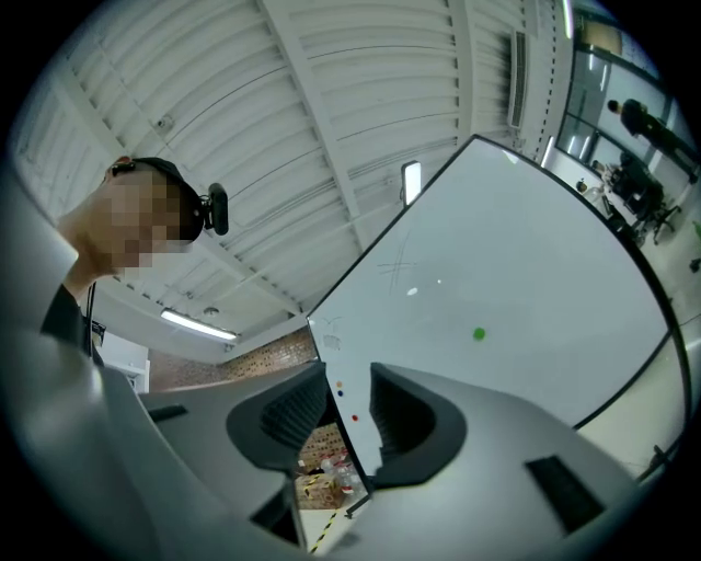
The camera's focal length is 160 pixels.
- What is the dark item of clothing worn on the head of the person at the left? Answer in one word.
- Cap
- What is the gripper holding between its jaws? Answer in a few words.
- Nothing, it is empty
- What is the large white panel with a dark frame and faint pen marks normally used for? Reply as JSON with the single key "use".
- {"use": "writing and drawing with erasable markers"}
- how far away is the surface at (319, 239) from the camera in this shot
- 196.5 cm
